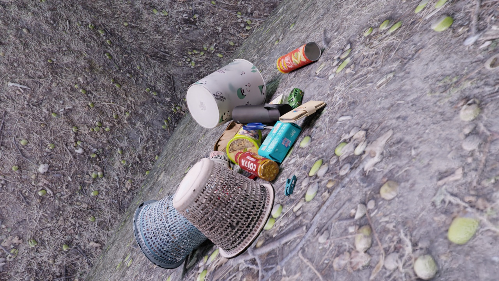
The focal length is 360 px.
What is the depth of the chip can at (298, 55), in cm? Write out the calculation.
Edge pixels: (277, 69), (320, 48)
True size across the view ≈ 18.0 cm
Apparent size = √((320 - 277)² + (69 - 48)²) = 48 px
Depth = focal length · true size / apparent size = 360 · 18.0 / 48 = 135.0 cm
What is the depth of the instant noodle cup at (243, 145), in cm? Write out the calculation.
Edge pixels: (237, 131), (237, 164)
True size across the view ≈ 10.8 cm
Apparent size = 164 - 131 = 33 px
Depth = focal length · true size / apparent size = 360 · 10.8 / 33 = 117.8 cm
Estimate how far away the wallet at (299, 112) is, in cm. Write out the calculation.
Edge pixels: (281, 122), (323, 101)
True size across the view ≈ 12.9 cm
Apparent size = √((323 - 281)² + (122 - 101)²) = 47 px
Depth = focal length · true size / apparent size = 360 · 12.9 / 47 = 98.8 cm
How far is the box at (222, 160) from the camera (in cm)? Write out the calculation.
Edge pixels: (208, 157), (231, 169)
True size across the view ≈ 8.2 cm
Apparent size = √((231 - 208)² + (169 - 157)²) = 26 px
Depth = focal length · true size / apparent size = 360 · 8.2 / 26 = 113.5 cm
